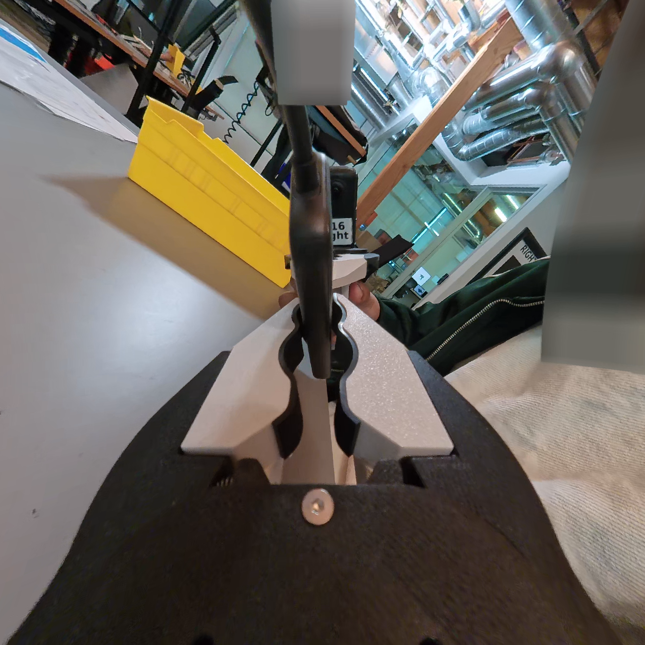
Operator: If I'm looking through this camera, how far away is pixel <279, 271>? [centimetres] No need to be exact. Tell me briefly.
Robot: From the lens, pixel <279, 271> is about 45 centimetres away.
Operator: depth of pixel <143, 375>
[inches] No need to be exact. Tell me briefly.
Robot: The distance from the camera to pixel <143, 375> is 7 inches.
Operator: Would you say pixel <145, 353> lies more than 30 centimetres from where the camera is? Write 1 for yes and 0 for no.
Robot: 0
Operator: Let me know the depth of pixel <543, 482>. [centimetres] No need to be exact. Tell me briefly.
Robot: In camera coordinates, pixel <543, 482> has a depth of 21 centimetres.
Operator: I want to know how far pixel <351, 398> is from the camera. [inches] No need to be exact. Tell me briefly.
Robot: In camera coordinates, pixel <351, 398> has a depth of 3 inches.
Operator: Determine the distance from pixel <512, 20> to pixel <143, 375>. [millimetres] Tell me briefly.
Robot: Measured in 3D, the distance from pixel <512, 20> to pixel <143, 375> is 3588 millimetres.
